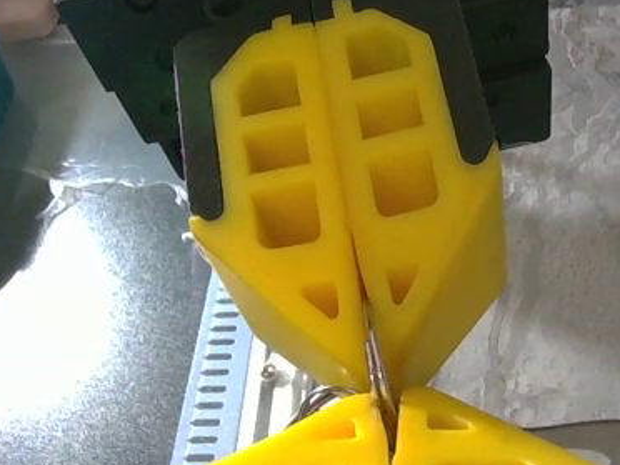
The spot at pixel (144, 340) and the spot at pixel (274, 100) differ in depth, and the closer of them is the spot at pixel (274, 100).
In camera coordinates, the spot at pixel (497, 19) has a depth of 14.0 centimeters.
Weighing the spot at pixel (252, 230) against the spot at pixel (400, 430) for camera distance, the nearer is the spot at pixel (400, 430).
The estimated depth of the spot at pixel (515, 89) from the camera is 15.1 centimeters.
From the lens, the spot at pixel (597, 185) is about 48.1 centimeters away.
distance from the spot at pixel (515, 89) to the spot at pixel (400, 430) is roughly 10.0 centimeters
